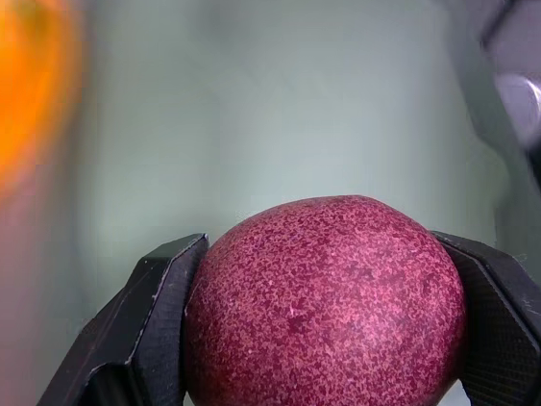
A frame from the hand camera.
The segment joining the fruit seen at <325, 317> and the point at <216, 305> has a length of 2.1 centimetres.
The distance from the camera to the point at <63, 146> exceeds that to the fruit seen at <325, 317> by 7.2 centimetres.
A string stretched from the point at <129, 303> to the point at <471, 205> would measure 12.0 centimetres.
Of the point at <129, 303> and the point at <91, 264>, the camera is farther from the point at <91, 264>.
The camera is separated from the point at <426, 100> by 15.3 centimetres.
